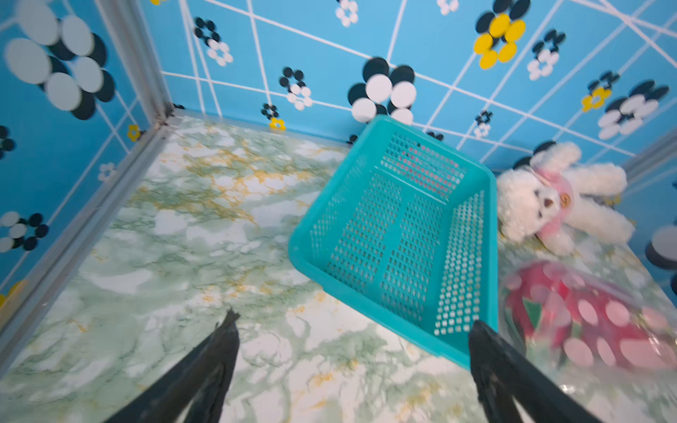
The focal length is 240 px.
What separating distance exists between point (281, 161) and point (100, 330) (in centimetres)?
34.7

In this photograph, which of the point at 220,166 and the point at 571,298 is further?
the point at 220,166

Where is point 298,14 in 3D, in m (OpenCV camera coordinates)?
(-0.089, -0.296, 0.405)

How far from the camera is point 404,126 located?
1.578 ft

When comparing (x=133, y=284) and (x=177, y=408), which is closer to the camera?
(x=177, y=408)

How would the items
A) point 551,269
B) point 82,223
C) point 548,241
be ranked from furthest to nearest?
point 548,241 > point 551,269 > point 82,223

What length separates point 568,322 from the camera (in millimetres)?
357

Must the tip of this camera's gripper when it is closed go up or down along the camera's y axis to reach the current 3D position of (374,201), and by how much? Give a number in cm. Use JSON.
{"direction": "up", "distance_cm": 4.6}

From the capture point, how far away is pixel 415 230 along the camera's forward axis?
475 mm

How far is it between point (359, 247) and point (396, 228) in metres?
0.092

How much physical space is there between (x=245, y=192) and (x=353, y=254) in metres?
0.221

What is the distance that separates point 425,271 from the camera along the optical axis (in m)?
0.428

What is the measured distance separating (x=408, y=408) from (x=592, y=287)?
324 millimetres

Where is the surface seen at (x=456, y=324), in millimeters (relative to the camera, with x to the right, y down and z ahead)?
(148, 163, 328)

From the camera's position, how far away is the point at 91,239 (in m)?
0.329

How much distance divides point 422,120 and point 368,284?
0.371 meters

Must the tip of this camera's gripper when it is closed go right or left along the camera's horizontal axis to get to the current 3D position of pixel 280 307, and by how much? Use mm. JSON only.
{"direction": "left", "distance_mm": 98}

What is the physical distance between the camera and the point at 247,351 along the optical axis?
0.295 metres

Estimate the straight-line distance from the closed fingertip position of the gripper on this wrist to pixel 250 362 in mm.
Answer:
267

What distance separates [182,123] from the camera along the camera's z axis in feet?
1.622

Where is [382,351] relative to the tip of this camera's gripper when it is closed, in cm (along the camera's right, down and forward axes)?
(4.6, 15.1, 23.9)

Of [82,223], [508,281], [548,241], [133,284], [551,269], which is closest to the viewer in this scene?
[133,284]

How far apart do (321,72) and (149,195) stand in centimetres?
36.7

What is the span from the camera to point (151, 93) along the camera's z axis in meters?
0.451

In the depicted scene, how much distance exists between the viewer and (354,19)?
411 millimetres

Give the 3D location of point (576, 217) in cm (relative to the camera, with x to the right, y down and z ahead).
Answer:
(51.0, 4.0, 53.2)

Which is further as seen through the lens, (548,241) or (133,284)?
(548,241)
